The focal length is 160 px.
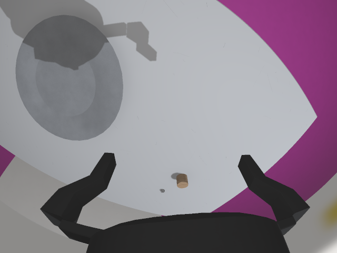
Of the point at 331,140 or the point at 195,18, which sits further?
the point at 331,140

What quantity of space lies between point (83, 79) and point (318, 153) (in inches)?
105.27

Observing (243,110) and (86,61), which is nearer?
(86,61)

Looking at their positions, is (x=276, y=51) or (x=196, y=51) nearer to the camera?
(x=196, y=51)

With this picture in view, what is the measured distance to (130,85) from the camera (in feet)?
0.719

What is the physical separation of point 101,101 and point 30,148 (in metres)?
0.281

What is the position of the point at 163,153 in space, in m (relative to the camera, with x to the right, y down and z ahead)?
(-0.009, 0.053, 0.298)

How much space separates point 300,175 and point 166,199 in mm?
2567

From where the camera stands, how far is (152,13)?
163 mm

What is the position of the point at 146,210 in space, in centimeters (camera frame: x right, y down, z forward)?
(-6.8, 26.7, 44.1)

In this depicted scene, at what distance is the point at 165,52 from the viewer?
19.4 centimetres

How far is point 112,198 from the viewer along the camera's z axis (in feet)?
1.300

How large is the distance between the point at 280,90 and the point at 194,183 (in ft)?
0.919

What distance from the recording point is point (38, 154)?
0.298 m

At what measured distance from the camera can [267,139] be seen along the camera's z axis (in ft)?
0.959

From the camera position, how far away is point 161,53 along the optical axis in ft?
0.641

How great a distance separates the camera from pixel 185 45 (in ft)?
0.623
